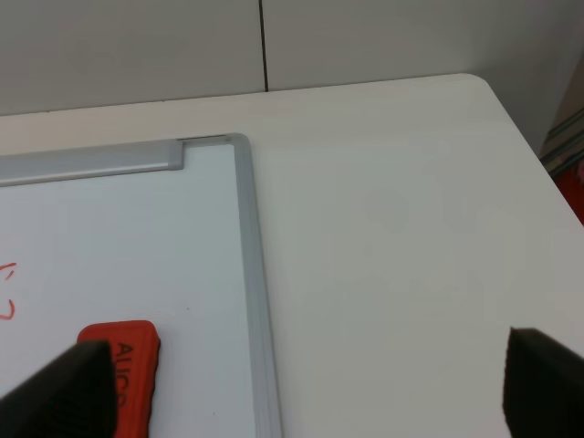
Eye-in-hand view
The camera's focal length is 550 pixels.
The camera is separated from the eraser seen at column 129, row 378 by 39cm.
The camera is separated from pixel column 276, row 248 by 50cm.
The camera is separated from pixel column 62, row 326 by 45cm.
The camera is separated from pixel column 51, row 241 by 52cm.
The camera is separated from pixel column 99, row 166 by 59cm.
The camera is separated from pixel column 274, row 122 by 64cm.
